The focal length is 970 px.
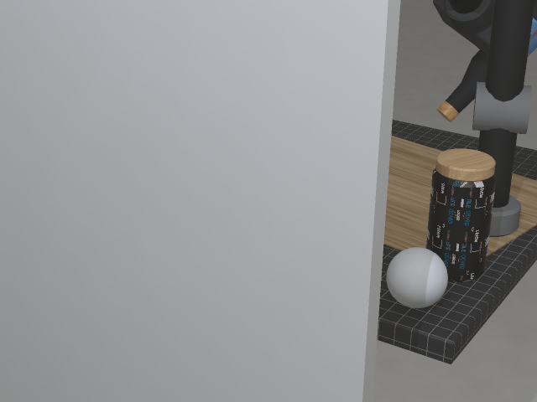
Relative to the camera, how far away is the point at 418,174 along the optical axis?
4.620 feet

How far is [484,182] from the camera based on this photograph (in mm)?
1070

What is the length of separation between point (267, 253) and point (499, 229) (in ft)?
1.697

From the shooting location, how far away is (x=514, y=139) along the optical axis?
1.195m

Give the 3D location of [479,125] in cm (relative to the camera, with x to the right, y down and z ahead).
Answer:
(25.6, -9.2, 118.1)

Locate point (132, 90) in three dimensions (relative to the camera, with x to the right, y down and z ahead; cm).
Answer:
(-11.3, -9.2, 80.9)

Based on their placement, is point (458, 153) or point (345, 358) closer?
point (345, 358)

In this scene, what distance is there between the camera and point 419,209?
1.299m

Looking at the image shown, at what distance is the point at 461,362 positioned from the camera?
2041 mm

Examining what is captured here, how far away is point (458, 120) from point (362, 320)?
8.952 feet

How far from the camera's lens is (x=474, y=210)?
1.077 metres

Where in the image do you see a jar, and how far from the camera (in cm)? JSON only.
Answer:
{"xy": [461, 211], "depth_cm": 107.7}

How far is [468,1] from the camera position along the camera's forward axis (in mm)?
1284

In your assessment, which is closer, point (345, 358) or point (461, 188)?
point (345, 358)

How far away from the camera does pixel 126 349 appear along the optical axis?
930 millimetres

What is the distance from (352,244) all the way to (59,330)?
14.70 inches

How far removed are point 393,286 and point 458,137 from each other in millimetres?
565

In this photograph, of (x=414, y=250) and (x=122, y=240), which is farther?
(x=414, y=250)
